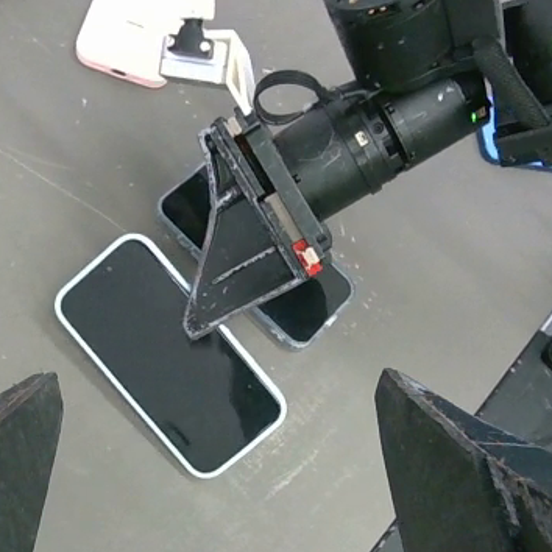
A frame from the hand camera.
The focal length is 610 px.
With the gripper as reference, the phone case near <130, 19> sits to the left.
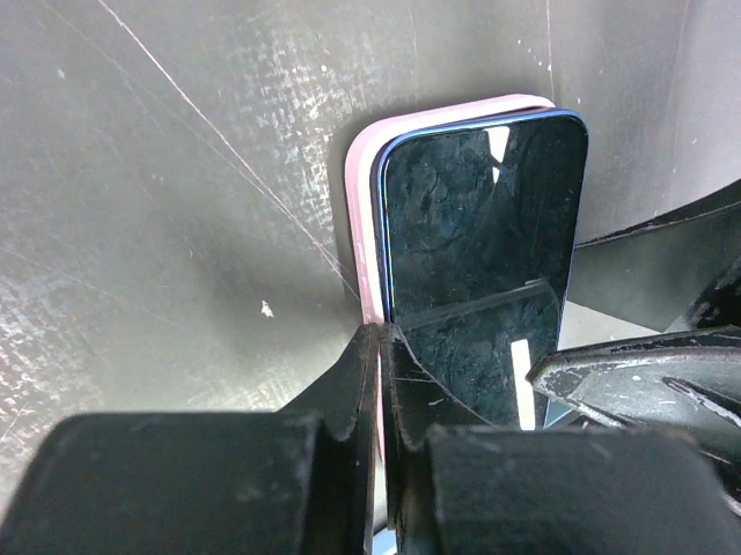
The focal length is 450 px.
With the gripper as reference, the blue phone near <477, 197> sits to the right.
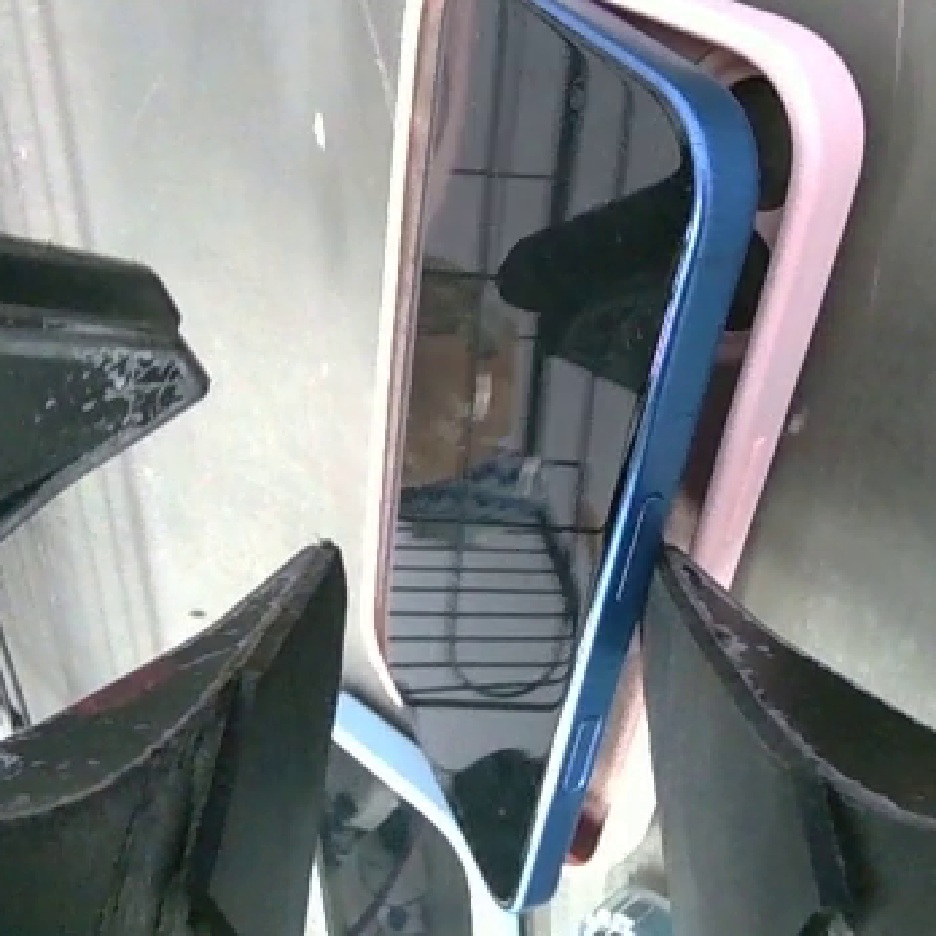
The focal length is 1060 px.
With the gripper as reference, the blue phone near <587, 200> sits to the right.
